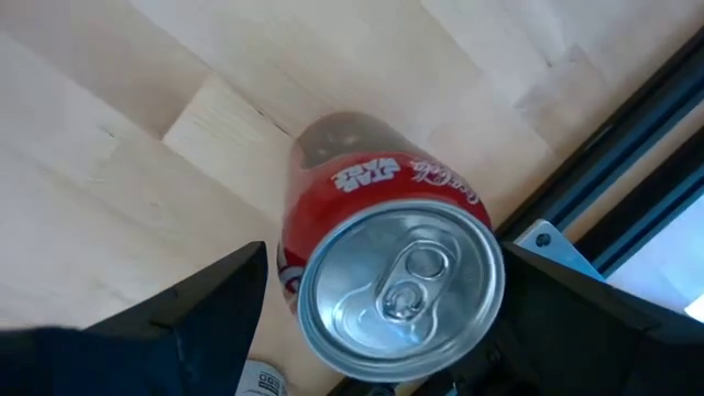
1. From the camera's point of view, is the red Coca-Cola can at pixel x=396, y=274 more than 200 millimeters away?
No
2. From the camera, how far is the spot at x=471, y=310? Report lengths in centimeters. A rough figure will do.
Around 8 centimeters
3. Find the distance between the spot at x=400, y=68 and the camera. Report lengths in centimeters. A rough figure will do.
Around 18 centimeters
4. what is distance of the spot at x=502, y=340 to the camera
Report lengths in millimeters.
Around 183 millimeters
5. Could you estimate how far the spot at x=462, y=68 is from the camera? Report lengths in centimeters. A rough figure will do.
Around 19 centimeters
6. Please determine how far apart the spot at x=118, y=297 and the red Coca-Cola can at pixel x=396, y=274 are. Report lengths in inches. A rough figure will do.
Around 8 inches
